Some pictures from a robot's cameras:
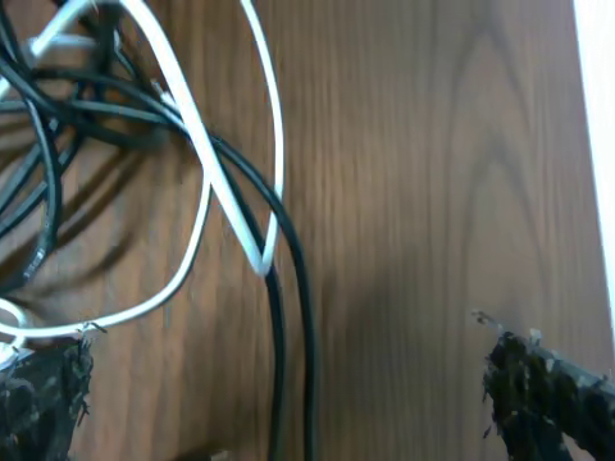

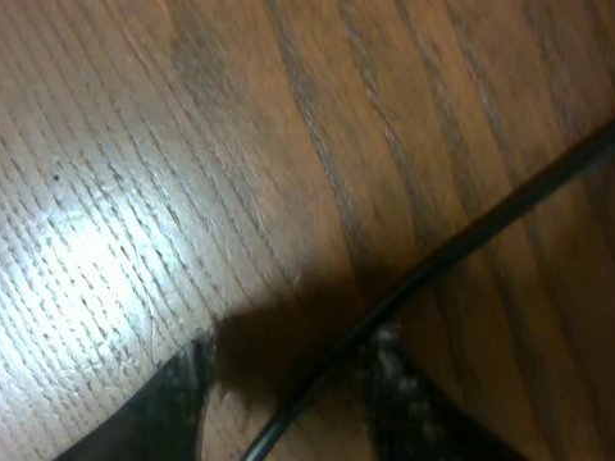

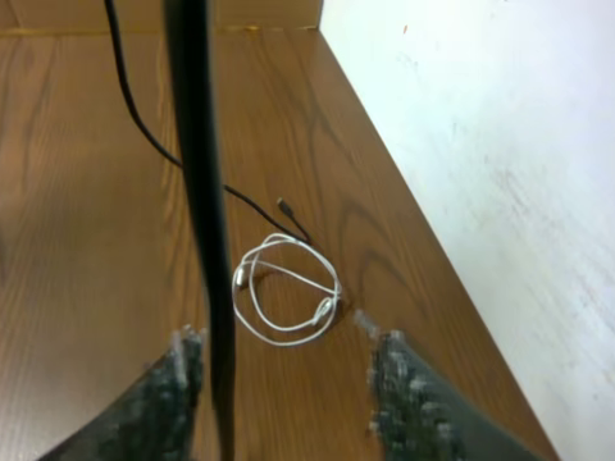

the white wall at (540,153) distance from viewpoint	39.5 cm
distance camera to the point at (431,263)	54.7 cm
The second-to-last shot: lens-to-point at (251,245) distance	9.7 cm
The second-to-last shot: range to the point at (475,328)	9.8 cm
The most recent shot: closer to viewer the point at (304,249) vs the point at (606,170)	the point at (606,170)
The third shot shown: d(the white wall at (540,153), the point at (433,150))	17.0 cm
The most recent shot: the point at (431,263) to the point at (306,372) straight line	22.2 cm
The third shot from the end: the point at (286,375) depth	19.4 cm
